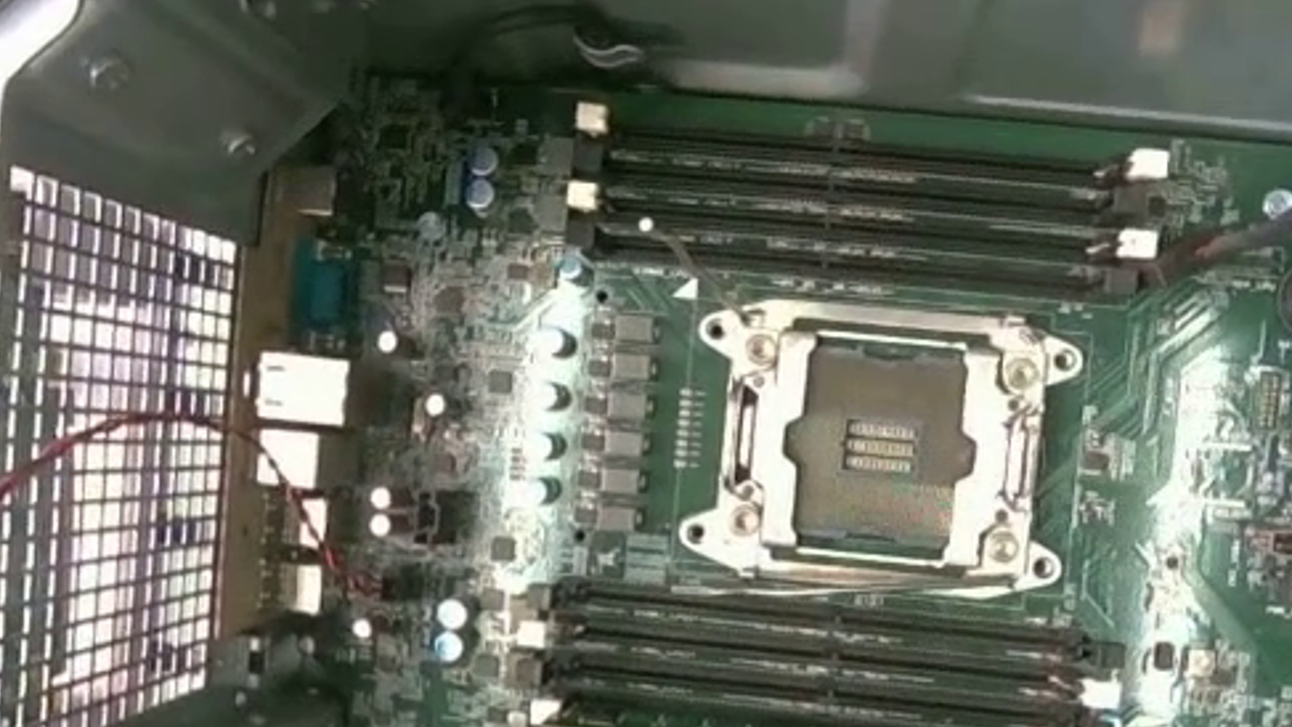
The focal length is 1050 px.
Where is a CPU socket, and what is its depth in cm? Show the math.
Location: (882, 425)
Endpoints: (724, 436), (1036, 460)
Span in pixels = sqrt((1036 - 724)^2 + (460 - 436)^2) = 313 px
Actual span: about 8.4 cm
Distance = focal length * actual span / span in pixels = 1050 * 8.4 / 313 = 28.2 cm
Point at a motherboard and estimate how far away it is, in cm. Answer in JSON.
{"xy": [775, 433], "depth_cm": 28.2}
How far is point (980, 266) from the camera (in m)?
0.280
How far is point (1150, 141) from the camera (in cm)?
27.9
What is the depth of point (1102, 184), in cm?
27.5
